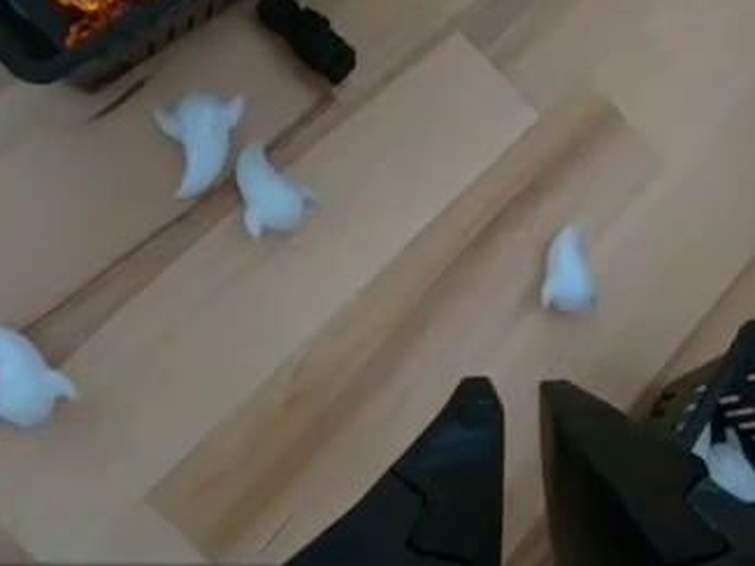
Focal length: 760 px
[request] If someone looks at this photo as it is, which side, right or left, should they search for the white ghost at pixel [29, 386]?
A: right
B: left
[reply] B: left
[request] For a grab at the centre of this view, which way would the grab be too far relative to the white ghost, right or left?
A: left
B: right
[reply] B: right
